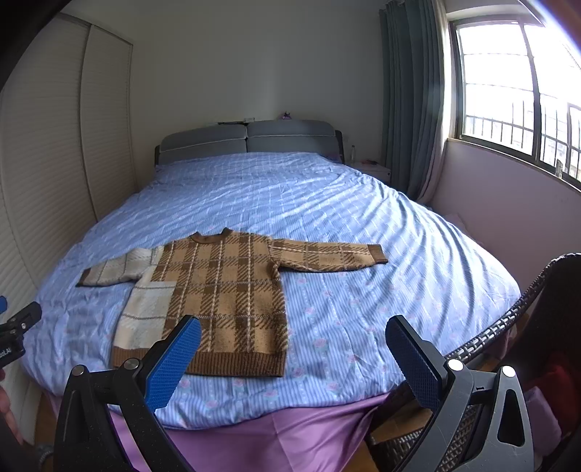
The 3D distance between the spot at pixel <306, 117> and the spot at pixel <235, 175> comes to 131 centimeters.
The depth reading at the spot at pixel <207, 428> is 26 centimeters.
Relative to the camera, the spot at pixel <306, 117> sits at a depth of 215 centimeters.
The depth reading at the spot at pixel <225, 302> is 46 centimeters.
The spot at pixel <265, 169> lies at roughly 153 centimeters from the camera.
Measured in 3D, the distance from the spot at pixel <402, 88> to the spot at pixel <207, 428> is 265 centimeters.
